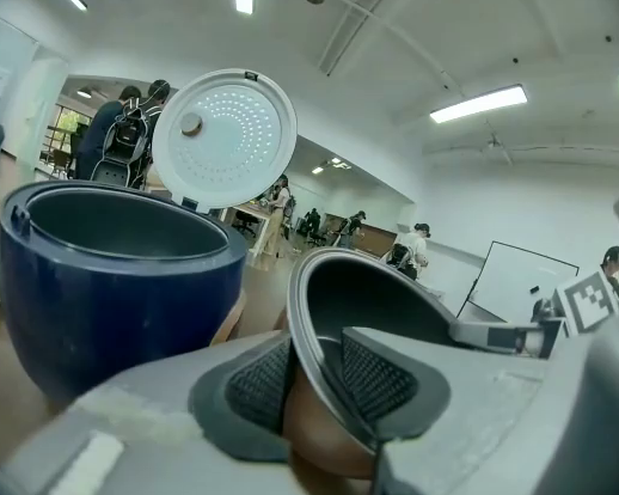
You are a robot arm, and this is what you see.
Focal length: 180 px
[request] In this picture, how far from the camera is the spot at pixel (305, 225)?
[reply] Looks like 597.0 cm.
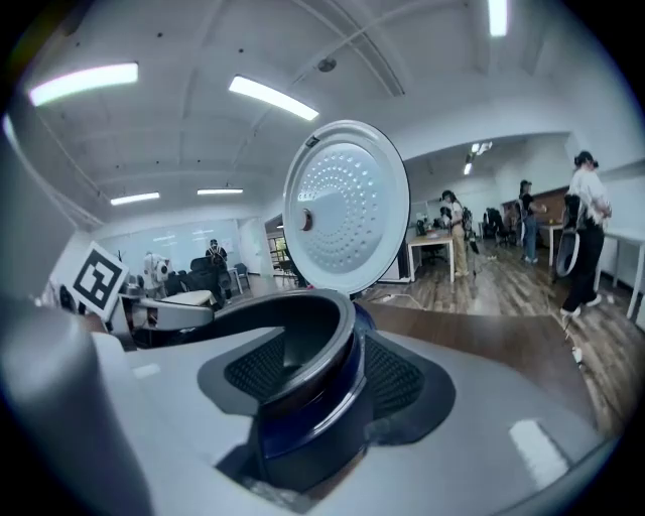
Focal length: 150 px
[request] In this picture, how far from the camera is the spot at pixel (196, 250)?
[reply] Looks like 400.8 cm.
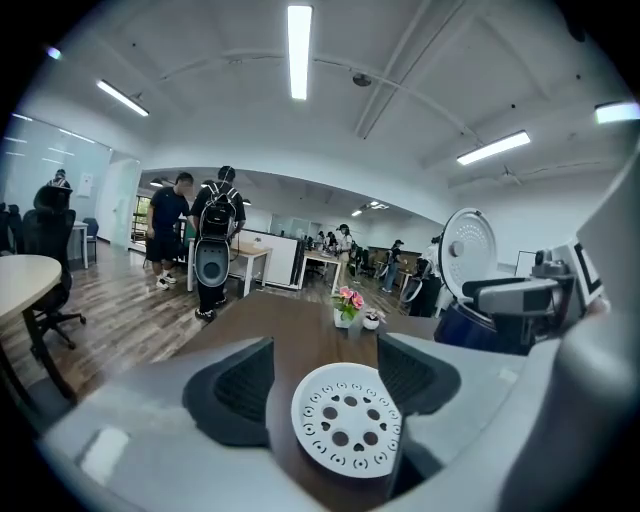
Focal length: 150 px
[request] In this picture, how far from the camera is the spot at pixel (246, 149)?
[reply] Looks like 235.0 cm.
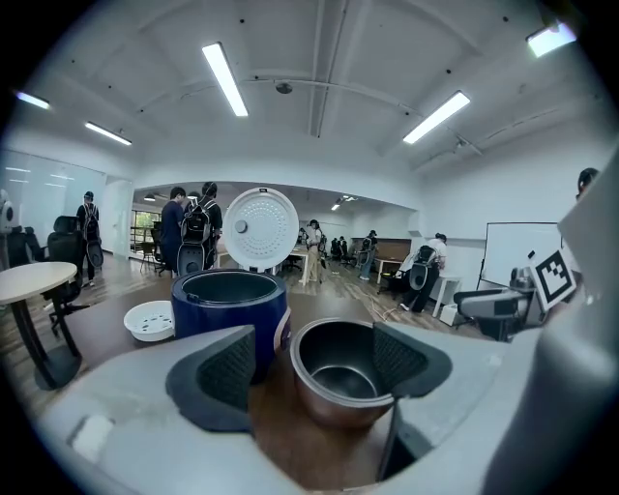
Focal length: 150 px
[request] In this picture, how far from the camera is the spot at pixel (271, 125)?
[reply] Looks like 256.9 cm.
